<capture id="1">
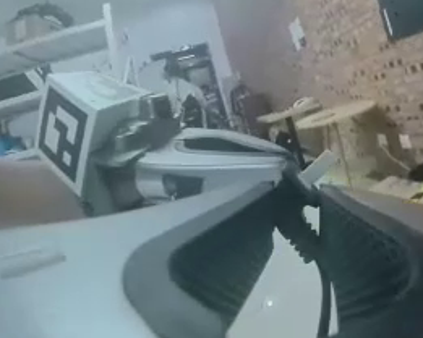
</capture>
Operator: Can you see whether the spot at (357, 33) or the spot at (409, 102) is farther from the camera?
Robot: As for the spot at (357, 33) and the spot at (409, 102), the farther away is the spot at (357, 33).
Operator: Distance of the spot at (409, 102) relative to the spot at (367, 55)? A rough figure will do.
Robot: The Euclidean distance from the spot at (367, 55) to the spot at (409, 102) measures 0.4 meters.
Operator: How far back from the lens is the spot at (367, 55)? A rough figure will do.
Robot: The distance from the camera to the spot at (367, 55) is 1.2 meters.
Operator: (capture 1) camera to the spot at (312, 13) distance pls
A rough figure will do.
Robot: The distance between the lens and the spot at (312, 13) is 1.7 meters.
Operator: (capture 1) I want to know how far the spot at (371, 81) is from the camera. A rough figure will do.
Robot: From where the picture was taken, the spot at (371, 81) is about 1.3 meters away.
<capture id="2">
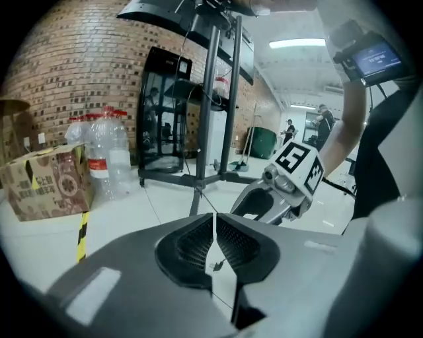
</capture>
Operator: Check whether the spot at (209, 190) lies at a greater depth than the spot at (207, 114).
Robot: Yes
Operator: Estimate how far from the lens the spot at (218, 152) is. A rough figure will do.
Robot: From where the picture was taken, the spot at (218, 152) is about 1.3 meters away.
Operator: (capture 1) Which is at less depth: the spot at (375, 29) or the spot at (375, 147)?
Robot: Comparing the spot at (375, 29) and the spot at (375, 147), the smaller distance from the camera belongs to the spot at (375, 29).
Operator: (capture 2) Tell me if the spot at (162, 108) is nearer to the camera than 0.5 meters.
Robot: No
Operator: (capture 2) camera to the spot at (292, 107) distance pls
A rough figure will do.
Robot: The distance between the lens and the spot at (292, 107) is 3.4 meters.
